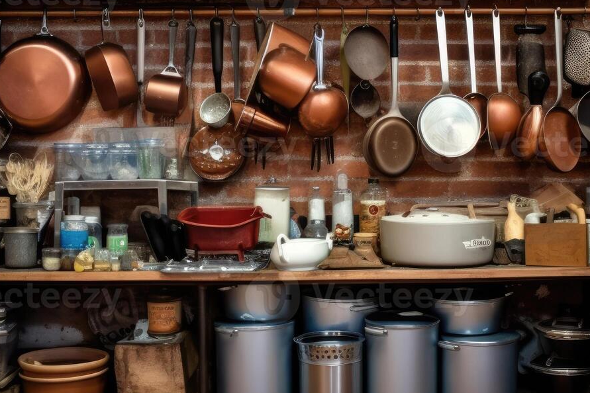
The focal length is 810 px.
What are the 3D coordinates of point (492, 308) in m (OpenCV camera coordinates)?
(0.74, 0.42, 3.02)

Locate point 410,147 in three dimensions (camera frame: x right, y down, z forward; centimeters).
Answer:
(47, -20, 327)

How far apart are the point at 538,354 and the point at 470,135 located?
945 millimetres

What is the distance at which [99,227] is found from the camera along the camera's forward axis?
3.18m

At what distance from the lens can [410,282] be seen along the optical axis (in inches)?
121

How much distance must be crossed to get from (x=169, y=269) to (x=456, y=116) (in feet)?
4.20

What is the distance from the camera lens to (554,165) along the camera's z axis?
3213mm

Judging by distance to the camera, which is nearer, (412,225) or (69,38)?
(412,225)

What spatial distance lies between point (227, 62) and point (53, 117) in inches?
29.3

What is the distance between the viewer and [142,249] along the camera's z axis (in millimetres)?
3175

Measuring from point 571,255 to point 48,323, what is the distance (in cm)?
213

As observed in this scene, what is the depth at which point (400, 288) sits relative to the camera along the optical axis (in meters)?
3.32

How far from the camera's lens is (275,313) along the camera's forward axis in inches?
120

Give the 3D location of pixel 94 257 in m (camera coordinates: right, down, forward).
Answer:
(-0.74, 0.22, 3.02)

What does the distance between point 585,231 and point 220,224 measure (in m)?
1.33

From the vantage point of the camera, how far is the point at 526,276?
2.87m

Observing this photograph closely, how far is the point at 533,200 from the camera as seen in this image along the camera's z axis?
3.18 m

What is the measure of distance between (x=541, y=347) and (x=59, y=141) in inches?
85.9

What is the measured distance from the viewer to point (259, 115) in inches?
128
